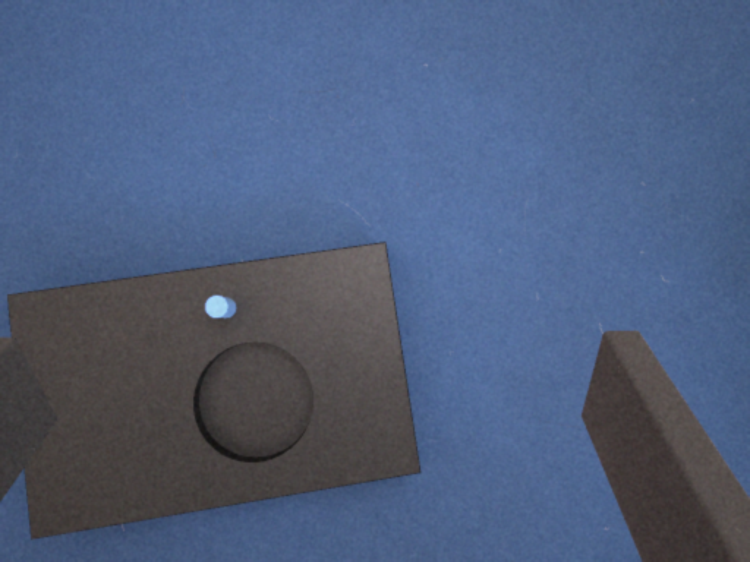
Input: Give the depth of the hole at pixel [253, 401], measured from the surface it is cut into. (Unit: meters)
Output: 0.007
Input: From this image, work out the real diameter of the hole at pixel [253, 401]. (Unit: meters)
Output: 0.038
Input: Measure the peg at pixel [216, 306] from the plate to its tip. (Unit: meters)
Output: 0.012
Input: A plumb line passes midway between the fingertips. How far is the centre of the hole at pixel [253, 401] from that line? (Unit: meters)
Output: 0.029
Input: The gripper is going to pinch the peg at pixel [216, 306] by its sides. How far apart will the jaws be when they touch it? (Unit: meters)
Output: 0.007
